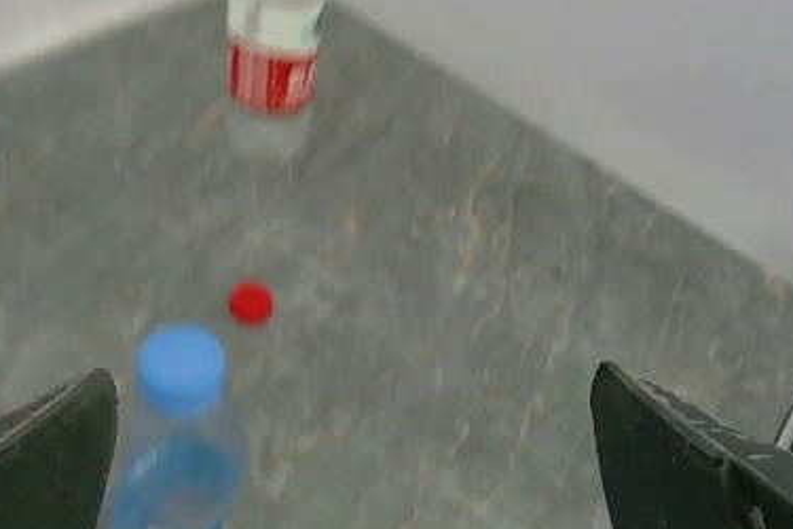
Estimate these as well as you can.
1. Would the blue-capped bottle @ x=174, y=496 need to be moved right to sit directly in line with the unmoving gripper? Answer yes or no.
Yes.
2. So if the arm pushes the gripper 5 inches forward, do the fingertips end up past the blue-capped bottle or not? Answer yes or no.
Yes.
